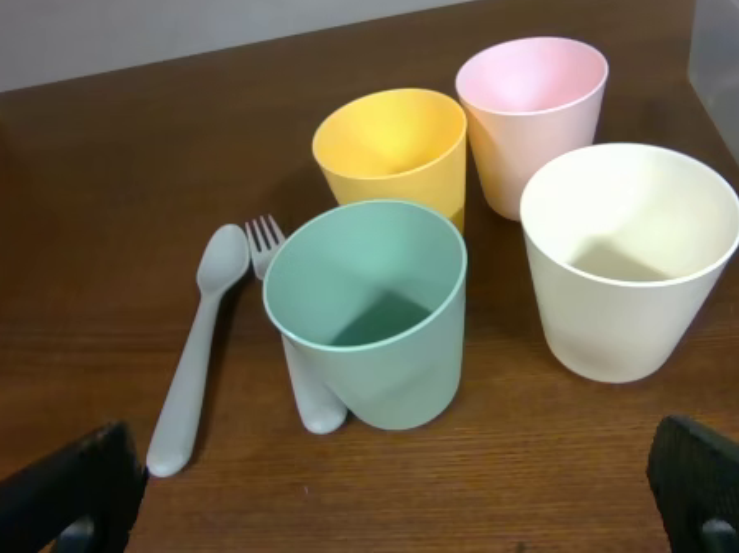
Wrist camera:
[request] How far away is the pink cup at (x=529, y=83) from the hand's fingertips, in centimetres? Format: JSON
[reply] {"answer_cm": 26}
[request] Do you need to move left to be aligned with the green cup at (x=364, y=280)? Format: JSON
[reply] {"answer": true}
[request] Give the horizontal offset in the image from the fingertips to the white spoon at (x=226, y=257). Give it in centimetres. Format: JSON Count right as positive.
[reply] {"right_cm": -11}
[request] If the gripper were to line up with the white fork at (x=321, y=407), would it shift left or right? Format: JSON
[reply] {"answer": "left"}
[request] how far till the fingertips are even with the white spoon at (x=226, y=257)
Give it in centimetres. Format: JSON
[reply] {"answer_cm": 23}
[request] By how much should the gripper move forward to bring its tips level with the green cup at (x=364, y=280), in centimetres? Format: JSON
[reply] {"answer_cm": 15}
